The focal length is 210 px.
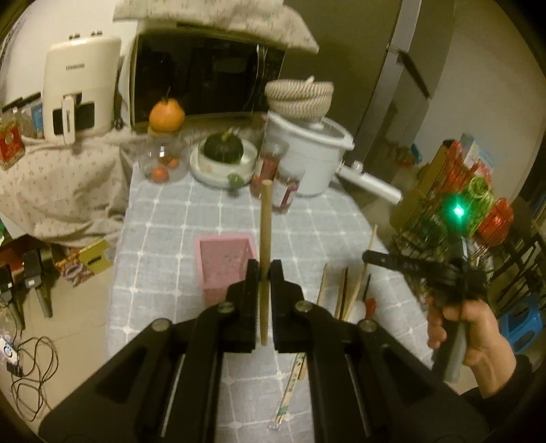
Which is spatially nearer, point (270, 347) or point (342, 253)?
point (270, 347)

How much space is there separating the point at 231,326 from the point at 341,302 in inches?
13.07

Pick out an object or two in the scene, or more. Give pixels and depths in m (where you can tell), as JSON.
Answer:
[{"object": "wooden chopstick", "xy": [264, 218]}, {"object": "long handle", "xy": [372, 184], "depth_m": 0.513}, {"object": "pink perforated holder", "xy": [225, 262], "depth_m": 0.308}, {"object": "wire rack", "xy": [407, 240]}, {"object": "white spoon", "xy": [356, 309], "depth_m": 0.315}, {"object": "green squash", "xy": [223, 152], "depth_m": 0.465}]

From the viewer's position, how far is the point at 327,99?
0.429m

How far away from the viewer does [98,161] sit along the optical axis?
392 mm

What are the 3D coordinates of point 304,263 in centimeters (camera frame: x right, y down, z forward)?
(7.9, 9.6, 39.6)

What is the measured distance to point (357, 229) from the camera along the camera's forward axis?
0.507m

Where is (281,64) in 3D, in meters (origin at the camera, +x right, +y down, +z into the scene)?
(0.054, -0.480, 0.545)

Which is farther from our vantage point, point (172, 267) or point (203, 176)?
point (203, 176)

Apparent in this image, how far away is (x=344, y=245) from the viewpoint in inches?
18.02

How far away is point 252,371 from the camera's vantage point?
0.749 feet

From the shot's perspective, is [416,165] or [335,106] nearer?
[335,106]

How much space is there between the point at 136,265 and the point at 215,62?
0.506m

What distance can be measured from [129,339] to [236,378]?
159mm

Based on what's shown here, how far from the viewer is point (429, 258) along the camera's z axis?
19.61 inches

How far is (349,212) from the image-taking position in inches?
21.85

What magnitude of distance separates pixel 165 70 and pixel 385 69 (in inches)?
24.67

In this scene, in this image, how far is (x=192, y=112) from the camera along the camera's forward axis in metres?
0.503
